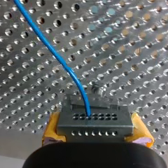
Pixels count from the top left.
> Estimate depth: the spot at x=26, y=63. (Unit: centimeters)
About 28.7 cm.
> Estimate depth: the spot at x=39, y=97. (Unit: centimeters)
30.4 cm or so.
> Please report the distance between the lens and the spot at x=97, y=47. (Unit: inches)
10.2 in.
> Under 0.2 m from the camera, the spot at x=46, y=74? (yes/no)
no
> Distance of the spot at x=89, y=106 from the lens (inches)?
That's 4.9 in.
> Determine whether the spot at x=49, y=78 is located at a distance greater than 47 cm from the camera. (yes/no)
no
